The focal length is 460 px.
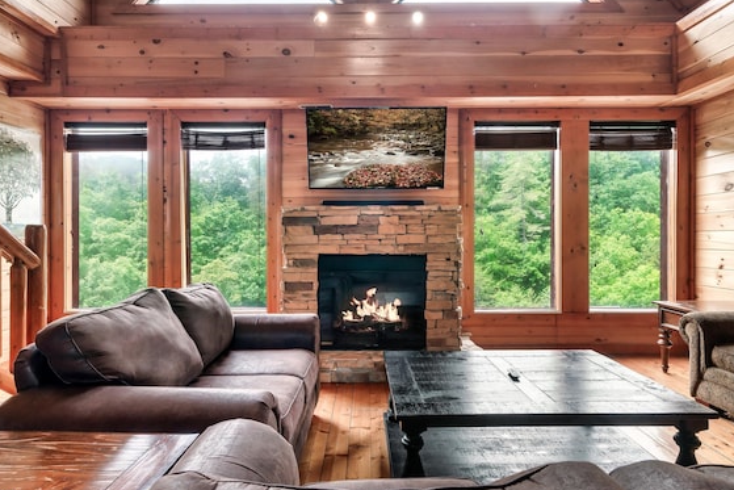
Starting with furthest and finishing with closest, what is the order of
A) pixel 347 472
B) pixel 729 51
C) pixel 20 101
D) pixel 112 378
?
pixel 20 101 > pixel 729 51 > pixel 347 472 > pixel 112 378

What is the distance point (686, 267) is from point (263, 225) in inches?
157

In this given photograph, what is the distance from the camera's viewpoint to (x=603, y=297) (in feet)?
14.3

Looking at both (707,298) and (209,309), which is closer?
(209,309)

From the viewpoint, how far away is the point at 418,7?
3.96m

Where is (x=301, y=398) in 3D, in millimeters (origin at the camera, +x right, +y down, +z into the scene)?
(-296, 696, 2100)

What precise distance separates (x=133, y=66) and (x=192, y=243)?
160cm

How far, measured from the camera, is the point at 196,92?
3832 mm

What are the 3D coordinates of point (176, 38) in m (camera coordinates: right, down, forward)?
(-1.55, -1.68, 3.79)

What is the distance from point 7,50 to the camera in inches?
134

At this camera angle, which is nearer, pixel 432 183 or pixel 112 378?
pixel 112 378

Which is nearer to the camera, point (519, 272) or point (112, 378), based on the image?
point (112, 378)

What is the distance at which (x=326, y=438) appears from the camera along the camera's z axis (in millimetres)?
2630

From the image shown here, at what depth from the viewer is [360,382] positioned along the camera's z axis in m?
3.69

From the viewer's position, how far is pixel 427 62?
12.4ft

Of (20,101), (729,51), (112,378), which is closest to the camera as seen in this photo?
(112,378)

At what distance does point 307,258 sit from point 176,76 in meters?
1.84

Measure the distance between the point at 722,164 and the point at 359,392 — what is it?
3.61m

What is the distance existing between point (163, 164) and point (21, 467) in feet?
12.1

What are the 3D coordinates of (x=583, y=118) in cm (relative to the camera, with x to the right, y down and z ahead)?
(203, -118, 427)

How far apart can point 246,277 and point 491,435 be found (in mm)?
2828

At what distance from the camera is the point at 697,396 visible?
9.32 feet

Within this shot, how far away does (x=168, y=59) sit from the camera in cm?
381
